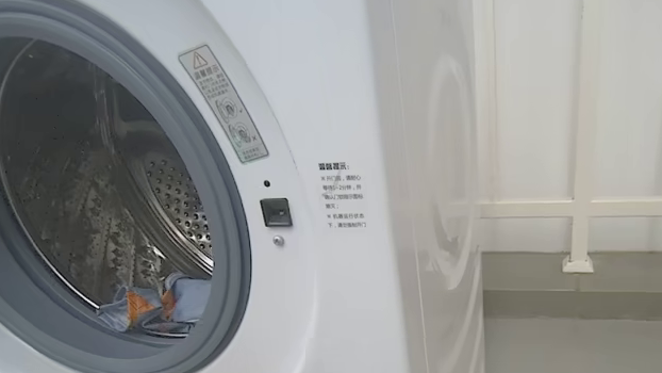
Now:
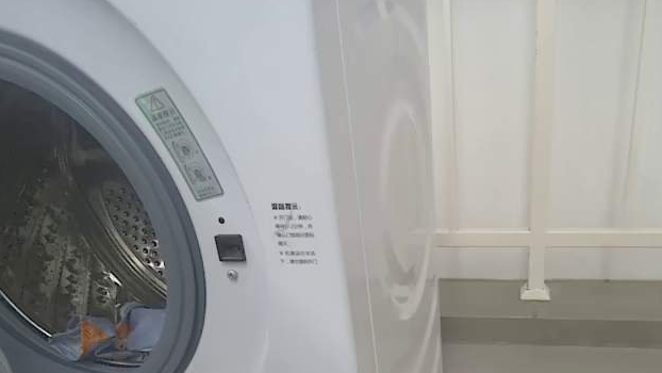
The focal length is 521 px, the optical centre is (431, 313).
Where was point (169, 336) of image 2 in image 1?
[215, 305]
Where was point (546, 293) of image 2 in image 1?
[589, 265]
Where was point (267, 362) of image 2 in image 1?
[314, 331]
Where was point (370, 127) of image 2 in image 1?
[418, 83]
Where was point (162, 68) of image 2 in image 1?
[205, 22]
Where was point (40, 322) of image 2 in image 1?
[88, 294]
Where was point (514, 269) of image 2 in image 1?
[556, 240]
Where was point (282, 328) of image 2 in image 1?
[329, 296]
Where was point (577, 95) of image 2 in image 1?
[625, 56]
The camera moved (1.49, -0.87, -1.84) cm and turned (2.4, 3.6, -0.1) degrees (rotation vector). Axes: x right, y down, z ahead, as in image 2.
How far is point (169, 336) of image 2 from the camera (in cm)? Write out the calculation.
Match in image 1: (215, 305)
Lens distortion: small
Corrected for the turn = (215, 305) rotated by (-2.4, -3.6, 0.1) degrees = (175, 327)
Parallax in y = 327 − 336 = -9 px, too small to triangulate
Depth by eye ≈ 45.0 cm
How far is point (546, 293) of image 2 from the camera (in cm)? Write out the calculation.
Match in image 1: (589, 265)
Lens distortion: small
Corrected for the turn = (589, 265) rotated by (-2.4, -3.6, 0.1) degrees = (554, 288)
Parallax in x = 554 − 546 = 8 px, too small to triangulate
Depth by eye ≈ 119.4 cm
